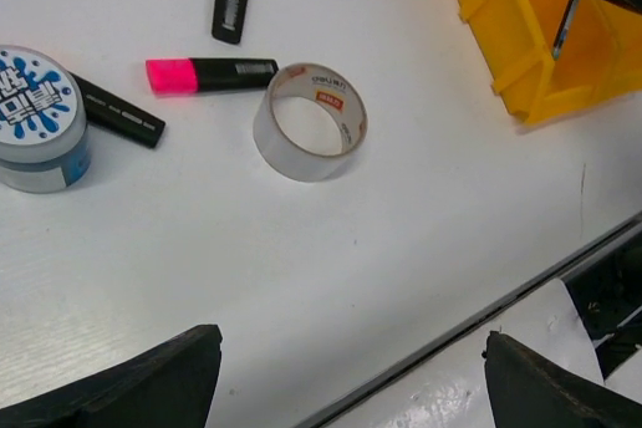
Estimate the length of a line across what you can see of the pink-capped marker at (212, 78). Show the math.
Real size ≈ 2.5 cm
Endpoints: (212, 59), (212, 91)
Apparent size = 91 - 59 = 32 px
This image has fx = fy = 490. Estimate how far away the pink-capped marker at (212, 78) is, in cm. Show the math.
Depth = focal length * real size / apparent size = 490 * 2.5 / 32 = 38.3 cm
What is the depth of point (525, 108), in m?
0.521
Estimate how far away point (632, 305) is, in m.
0.550
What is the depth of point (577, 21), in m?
0.542
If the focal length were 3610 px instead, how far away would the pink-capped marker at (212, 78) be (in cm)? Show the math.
Depth = focal length * real size / apparent size = 3610 * 2.5 / 32 = 282.0 cm
